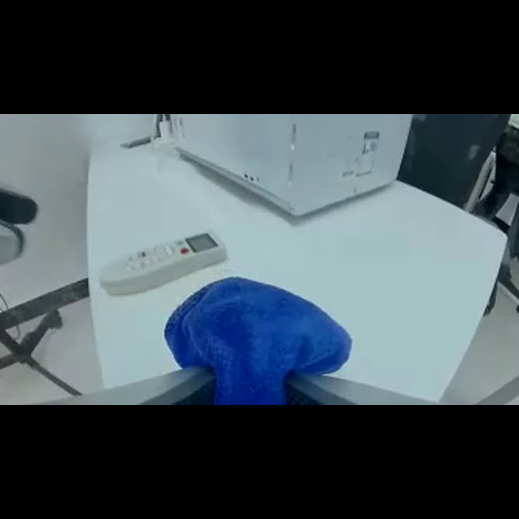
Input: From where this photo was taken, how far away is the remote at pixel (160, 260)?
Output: Somewhere near 8.7 in.
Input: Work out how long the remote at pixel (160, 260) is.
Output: Probably 5.0 in.
